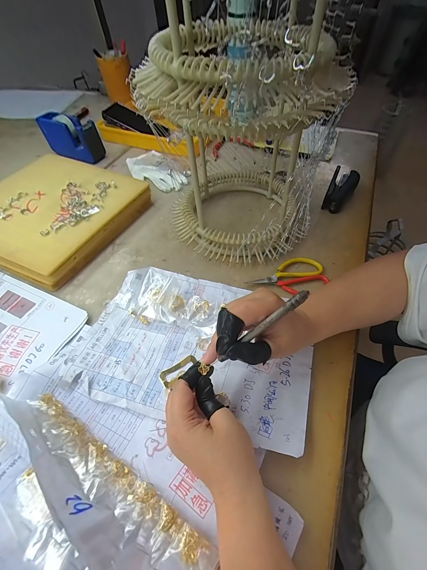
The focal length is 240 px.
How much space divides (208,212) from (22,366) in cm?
38.2

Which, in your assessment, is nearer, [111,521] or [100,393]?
[111,521]

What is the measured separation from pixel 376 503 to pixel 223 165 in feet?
1.843

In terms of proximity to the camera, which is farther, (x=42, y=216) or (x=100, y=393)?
(x=42, y=216)

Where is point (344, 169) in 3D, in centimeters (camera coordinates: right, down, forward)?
(31.6, -26.6, 60.3)

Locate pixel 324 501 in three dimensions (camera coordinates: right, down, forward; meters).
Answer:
(0.108, 0.211, 0.199)

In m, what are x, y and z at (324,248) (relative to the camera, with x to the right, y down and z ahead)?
(0.196, -0.058, 0.425)

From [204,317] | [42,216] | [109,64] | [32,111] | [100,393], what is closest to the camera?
[100,393]

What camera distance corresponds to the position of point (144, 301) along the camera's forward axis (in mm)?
346

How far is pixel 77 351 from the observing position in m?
0.312

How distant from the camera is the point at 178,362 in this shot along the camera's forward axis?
303 millimetres

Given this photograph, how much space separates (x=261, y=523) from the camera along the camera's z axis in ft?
0.499

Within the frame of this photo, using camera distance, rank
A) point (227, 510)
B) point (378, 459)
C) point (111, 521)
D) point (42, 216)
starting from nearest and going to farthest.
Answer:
point (227, 510) < point (111, 521) < point (378, 459) < point (42, 216)

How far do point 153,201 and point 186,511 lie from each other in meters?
0.514

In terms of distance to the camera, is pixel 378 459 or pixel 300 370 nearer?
pixel 378 459

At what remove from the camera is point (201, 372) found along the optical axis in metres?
0.230

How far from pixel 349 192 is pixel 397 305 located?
311 mm

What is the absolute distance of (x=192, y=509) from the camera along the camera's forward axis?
0.204 metres

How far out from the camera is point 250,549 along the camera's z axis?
14.3 cm

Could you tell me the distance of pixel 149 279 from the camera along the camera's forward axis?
0.363 metres

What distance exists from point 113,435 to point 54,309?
0.680 feet

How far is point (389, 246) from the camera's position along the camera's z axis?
100.3 centimetres

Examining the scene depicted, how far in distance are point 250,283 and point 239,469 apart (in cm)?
25.2
